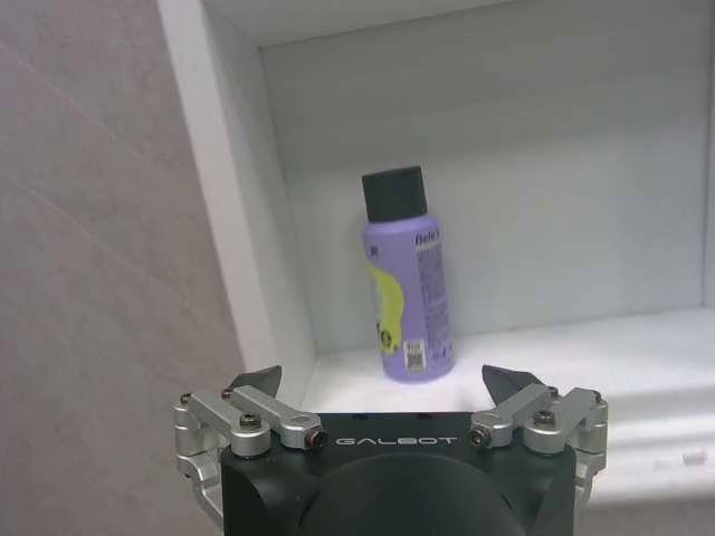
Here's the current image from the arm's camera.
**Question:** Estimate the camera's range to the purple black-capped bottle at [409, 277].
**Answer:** 24.4 cm

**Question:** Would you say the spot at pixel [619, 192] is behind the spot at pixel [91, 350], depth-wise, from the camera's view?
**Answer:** nope

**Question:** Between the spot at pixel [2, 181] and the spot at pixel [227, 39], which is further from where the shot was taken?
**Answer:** the spot at pixel [2, 181]

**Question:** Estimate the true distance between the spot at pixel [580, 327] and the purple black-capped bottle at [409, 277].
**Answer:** 13.5 cm

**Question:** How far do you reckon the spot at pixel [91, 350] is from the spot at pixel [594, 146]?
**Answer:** 39.2 cm

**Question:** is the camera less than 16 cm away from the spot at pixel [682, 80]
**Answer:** nope

